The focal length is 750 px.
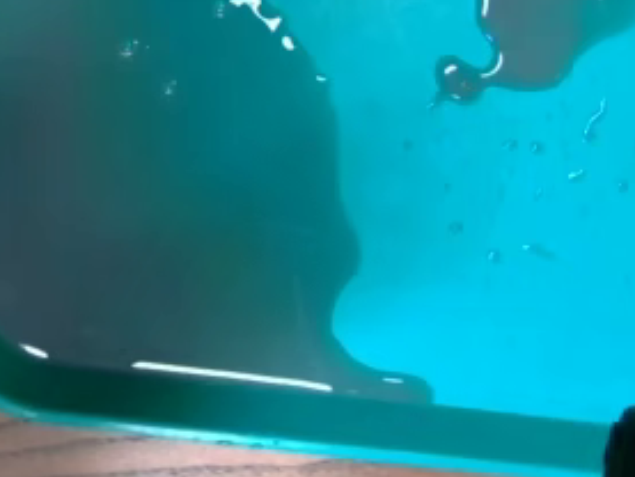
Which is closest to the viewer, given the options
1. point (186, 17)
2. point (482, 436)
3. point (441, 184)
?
point (186, 17)

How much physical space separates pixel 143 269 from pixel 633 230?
16.1 cm

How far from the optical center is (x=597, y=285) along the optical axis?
260mm

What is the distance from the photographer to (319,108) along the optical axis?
0.751ft

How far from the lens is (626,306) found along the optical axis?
264mm

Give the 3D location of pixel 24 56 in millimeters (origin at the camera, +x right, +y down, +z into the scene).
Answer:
(-88, -54, 212)

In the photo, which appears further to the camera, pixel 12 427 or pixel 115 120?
pixel 12 427

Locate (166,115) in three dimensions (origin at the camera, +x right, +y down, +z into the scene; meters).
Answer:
(-0.047, -0.038, 0.224)

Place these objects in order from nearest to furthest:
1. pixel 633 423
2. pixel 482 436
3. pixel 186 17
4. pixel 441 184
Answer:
pixel 633 423
pixel 186 17
pixel 441 184
pixel 482 436

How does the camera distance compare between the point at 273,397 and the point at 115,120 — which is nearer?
the point at 115,120

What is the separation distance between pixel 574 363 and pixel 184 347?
0.133m

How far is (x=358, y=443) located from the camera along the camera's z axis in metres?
0.256

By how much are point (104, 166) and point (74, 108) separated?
0.020 meters

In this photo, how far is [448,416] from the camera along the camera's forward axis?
0.268 metres

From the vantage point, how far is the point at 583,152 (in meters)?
0.244

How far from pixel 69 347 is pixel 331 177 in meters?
0.103

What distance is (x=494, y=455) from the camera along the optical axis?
0.870 feet

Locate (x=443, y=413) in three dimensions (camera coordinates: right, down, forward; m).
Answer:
(0.042, 0.060, 0.268)

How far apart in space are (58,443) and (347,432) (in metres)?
0.101

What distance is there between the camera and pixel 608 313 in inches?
10.38

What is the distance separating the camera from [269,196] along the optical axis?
0.236m

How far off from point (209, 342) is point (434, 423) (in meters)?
0.082

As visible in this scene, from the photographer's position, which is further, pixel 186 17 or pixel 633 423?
pixel 186 17
